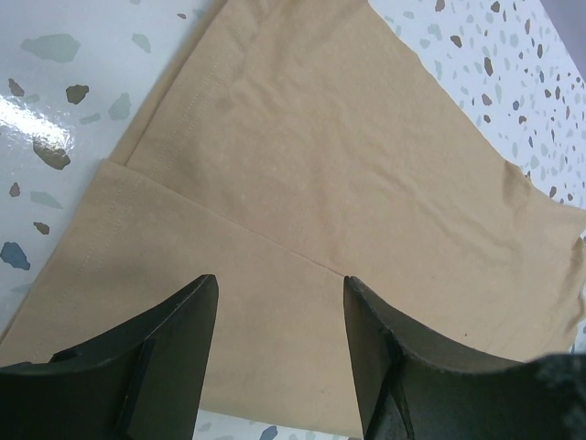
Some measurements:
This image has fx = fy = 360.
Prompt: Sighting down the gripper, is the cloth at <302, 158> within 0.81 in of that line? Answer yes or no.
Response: no

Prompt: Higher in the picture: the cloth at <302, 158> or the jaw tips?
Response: the cloth at <302, 158>

